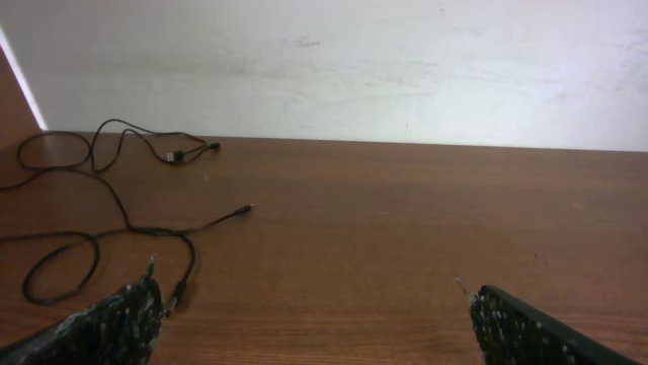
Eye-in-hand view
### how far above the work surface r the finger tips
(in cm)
I'd estimate 17.1 cm.

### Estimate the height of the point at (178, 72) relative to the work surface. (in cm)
Its height is 11.7 cm.

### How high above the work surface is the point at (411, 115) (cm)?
Its height is 5.4 cm.

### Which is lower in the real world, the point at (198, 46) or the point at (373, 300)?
It's the point at (373, 300).

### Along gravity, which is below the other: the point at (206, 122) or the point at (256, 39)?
It's the point at (206, 122).

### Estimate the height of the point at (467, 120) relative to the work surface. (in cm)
It's 4.9 cm up.

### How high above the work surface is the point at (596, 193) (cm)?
Its height is 0.0 cm.

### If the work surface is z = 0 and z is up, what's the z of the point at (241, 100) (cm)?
It's 7.0 cm up.

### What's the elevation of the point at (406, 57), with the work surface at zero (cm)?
It's 15.5 cm up.

